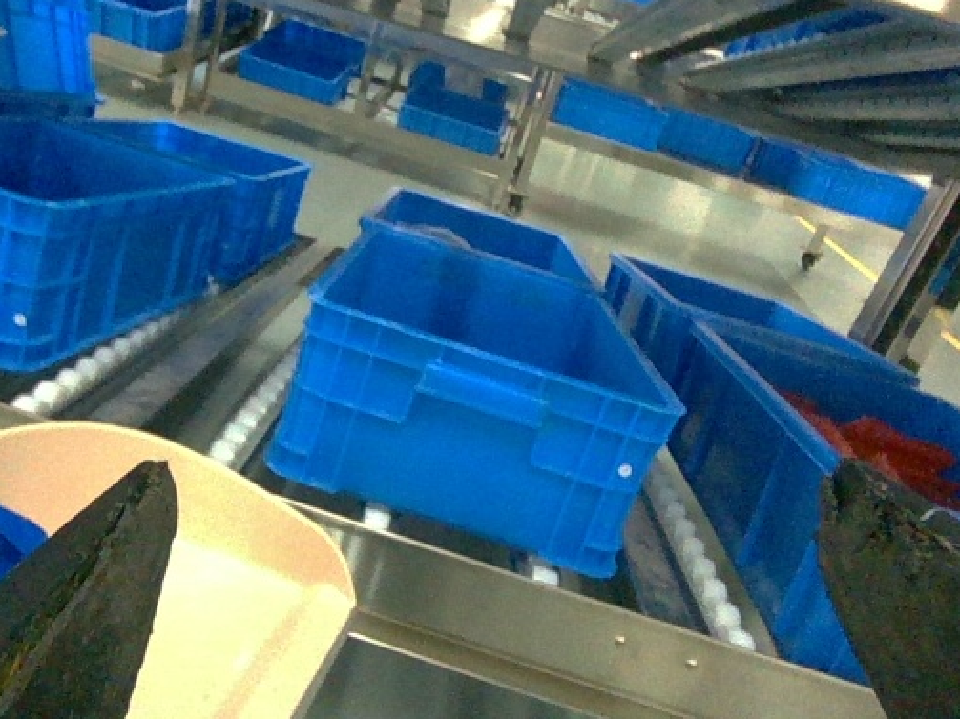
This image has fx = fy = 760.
<question>is the pale beige plastic tray near (256, 594) on the gripper's right side
True or false?</question>
<answer>False</answer>
<question>Point the gripper at the pale beige plastic tray near (256, 594): going by the camera picture, up or down?</question>
<answer>Down</answer>
<question>Measured only along the gripper's pointing direction, how far away from the fingertips is the pale beige plastic tray near (256, 594) in m?</question>
<answer>~0.130 m</answer>
